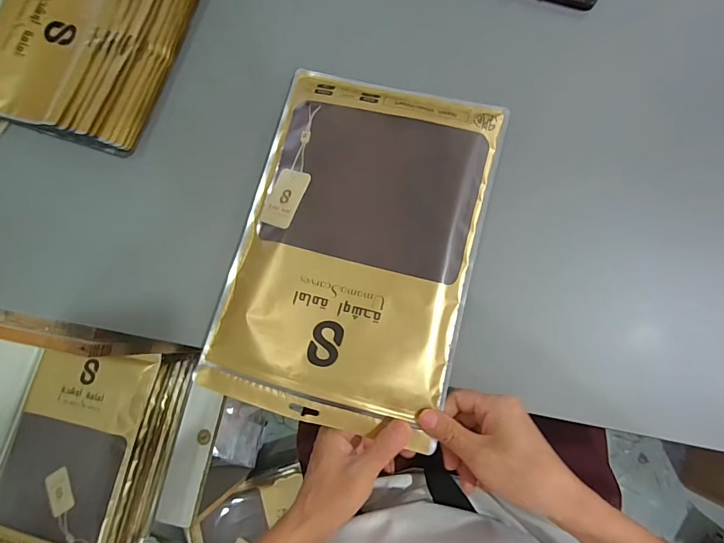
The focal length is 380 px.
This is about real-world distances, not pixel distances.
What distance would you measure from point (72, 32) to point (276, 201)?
0.359m

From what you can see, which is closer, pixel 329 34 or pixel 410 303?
pixel 410 303

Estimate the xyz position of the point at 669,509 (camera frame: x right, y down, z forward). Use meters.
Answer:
(0.751, 0.581, 0.927)

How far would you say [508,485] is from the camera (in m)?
0.297

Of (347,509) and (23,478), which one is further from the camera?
(23,478)

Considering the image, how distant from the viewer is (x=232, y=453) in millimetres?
966

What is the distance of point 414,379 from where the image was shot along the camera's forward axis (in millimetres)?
360

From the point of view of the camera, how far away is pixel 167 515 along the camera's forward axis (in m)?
0.721

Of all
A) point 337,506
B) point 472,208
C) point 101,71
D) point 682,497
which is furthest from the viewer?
point 682,497

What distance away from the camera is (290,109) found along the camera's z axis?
1.418ft

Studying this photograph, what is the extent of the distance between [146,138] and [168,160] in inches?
1.31

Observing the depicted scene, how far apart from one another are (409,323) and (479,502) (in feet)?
0.714

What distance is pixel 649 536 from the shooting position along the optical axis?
0.277 m

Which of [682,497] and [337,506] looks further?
[682,497]

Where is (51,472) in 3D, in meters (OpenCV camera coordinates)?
(-0.508, 0.328, 0.621)

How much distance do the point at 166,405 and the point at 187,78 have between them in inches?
21.89

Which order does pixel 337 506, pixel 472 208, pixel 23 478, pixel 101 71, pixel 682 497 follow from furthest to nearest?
pixel 682 497
pixel 23 478
pixel 101 71
pixel 472 208
pixel 337 506

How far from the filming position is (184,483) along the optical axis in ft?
2.399

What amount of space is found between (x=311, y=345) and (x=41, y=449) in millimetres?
601

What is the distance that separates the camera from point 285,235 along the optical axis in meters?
0.395

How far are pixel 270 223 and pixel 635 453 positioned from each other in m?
1.094

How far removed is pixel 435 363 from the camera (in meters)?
0.362

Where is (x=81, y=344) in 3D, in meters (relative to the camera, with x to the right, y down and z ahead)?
(-0.307, 0.080, 0.416)
